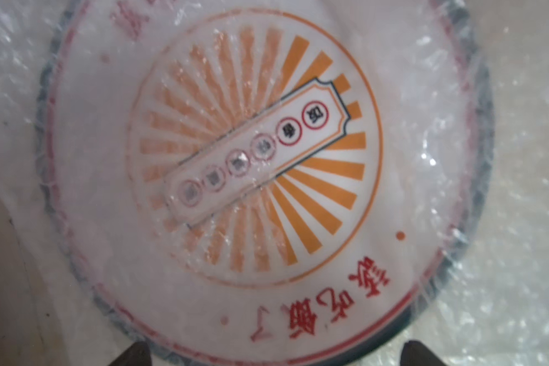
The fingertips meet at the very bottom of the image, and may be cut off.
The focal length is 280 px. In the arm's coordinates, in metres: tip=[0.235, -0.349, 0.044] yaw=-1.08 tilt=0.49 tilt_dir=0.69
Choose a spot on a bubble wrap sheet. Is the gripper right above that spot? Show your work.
Bubble wrap sheet: at (545, 319)
Spot straight below the gripper: (280, 321)
Offset right in the image ≈ 0.108 m
Offset up in the image ≈ 0.005 m
Image right, in the arm's axes = (cos(yaw), sin(yaw)) = (cos(-1.08), sin(-1.08)) = (0.471, -0.882)
Image up, in the arm's axes = (-sin(yaw), cos(yaw)) = (0.882, 0.471)
Move = offset right × image right + offset up × image up = 0.108 × (0.471, -0.882) + 0.005 × (0.882, 0.471) = (0.055, -0.093) m
Target = tip + move = (0.235, -0.349) + (0.055, -0.093) = (0.290, -0.442) m
Distance to move = √(0.055² + (-0.093)²) = 0.108 m
Lined up (within 0.02 m)? 0.108 ≥ 0.02, so no
